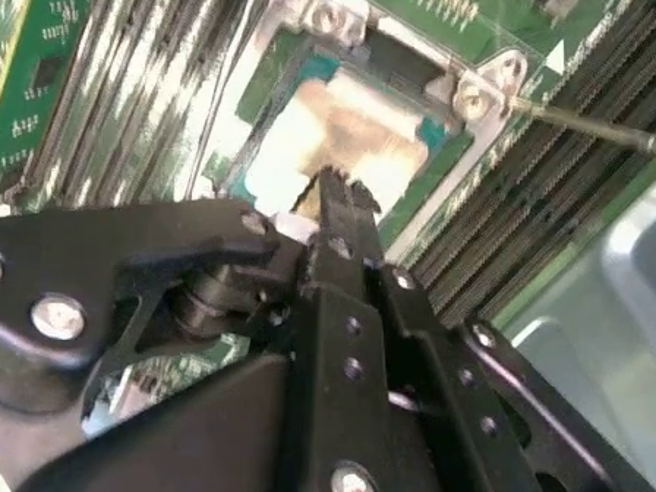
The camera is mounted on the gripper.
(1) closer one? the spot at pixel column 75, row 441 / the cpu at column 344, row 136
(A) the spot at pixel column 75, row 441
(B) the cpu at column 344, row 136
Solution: A
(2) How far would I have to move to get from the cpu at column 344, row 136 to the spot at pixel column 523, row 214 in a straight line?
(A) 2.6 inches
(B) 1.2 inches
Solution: A
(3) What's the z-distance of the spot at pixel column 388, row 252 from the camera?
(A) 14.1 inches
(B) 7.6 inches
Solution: B
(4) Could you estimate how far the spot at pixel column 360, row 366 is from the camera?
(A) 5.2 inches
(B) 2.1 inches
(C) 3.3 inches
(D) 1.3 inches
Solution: C
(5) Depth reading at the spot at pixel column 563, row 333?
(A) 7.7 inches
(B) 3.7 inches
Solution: A
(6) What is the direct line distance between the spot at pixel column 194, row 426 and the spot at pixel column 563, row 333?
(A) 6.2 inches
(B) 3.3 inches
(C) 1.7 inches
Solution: A
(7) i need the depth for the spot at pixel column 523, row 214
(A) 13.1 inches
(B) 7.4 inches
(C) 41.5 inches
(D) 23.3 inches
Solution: B
